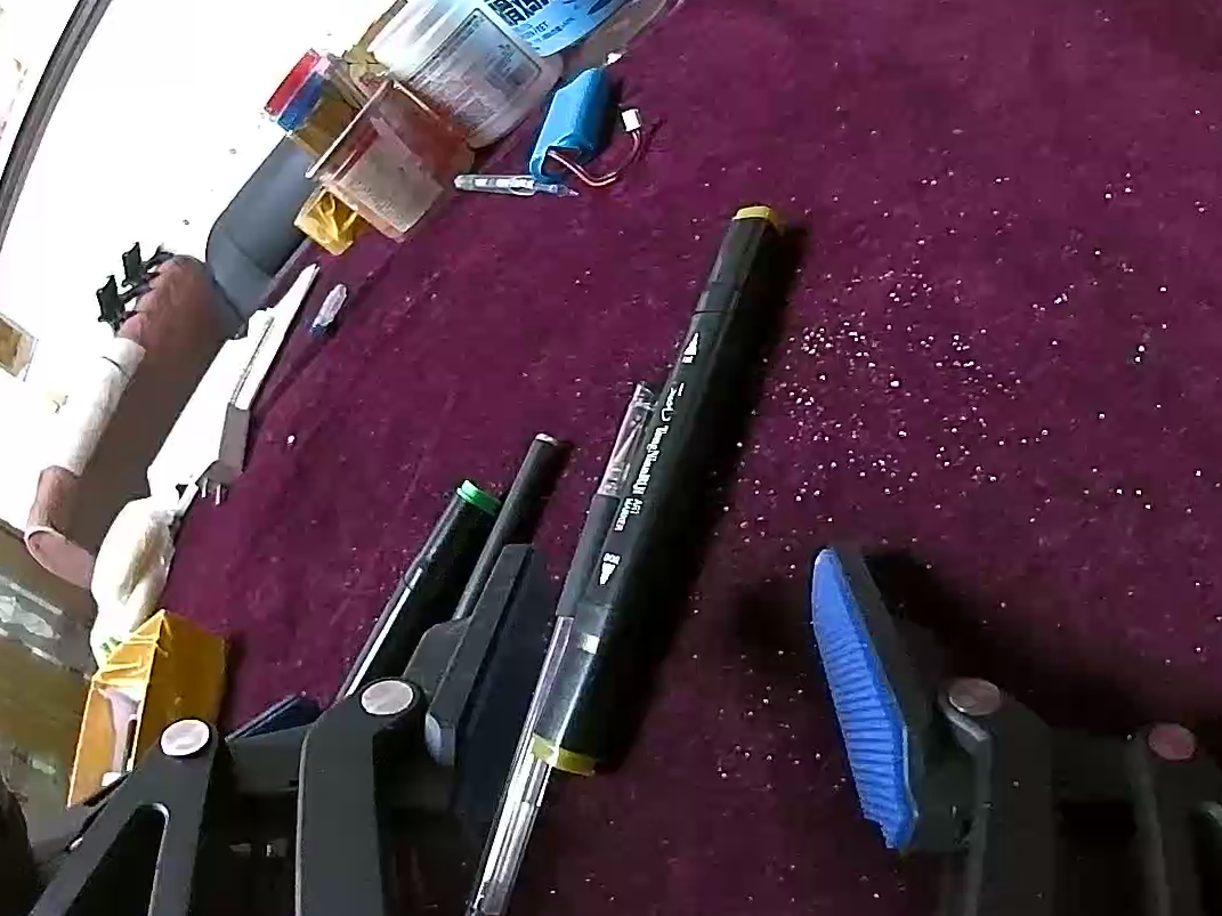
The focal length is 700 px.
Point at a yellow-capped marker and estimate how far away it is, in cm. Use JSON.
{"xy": [666, 494], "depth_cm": 15.1}
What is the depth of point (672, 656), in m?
0.141
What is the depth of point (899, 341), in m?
0.148
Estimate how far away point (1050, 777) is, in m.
0.062
